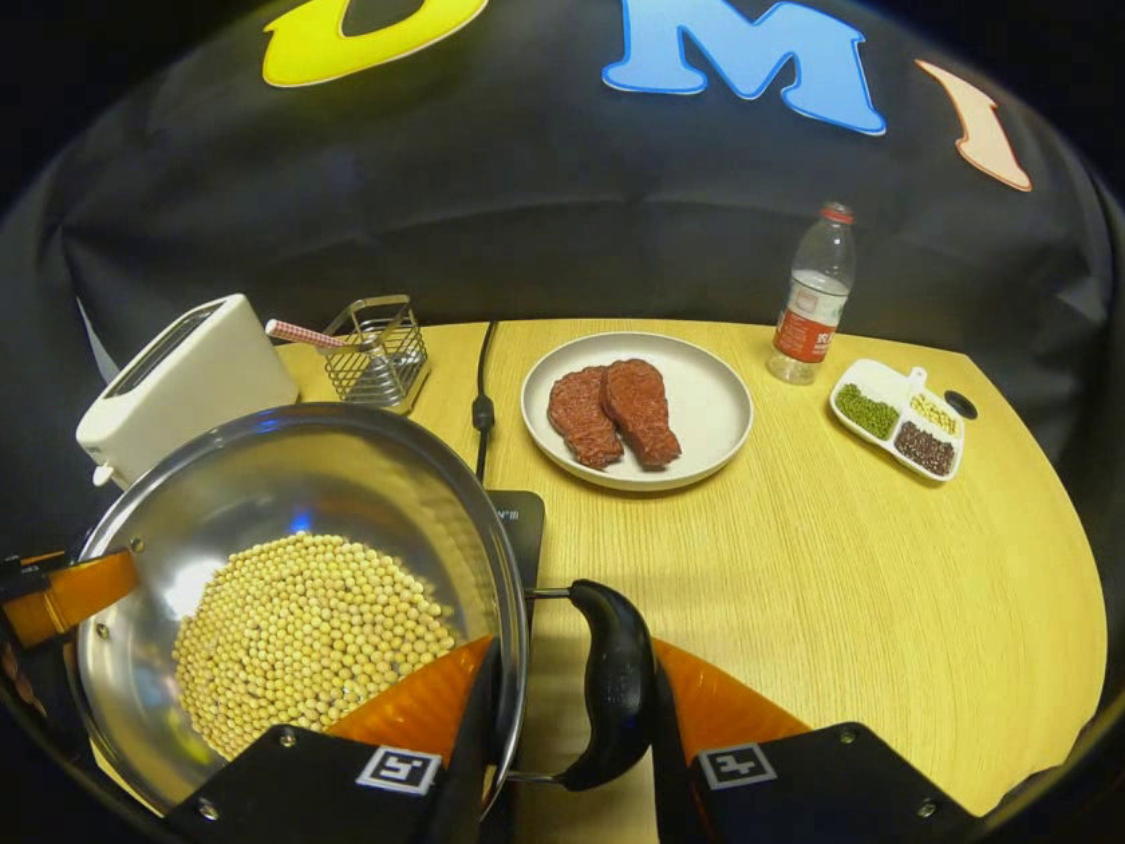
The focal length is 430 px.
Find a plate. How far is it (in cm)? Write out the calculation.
Pixel: (709, 397)
Edges: (522, 411), (753, 411)
Span in the image = 753 − 522 = 231 px
Actual span ≈ 20.7 cm
Distance from the camera = focal length × actual span / span in the image = 430 × 20.7 / 231 = 38.5 cm
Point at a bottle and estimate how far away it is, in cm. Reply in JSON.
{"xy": [821, 273], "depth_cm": 30.7}
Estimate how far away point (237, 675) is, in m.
0.157
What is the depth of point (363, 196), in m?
0.352
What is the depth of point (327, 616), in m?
0.194
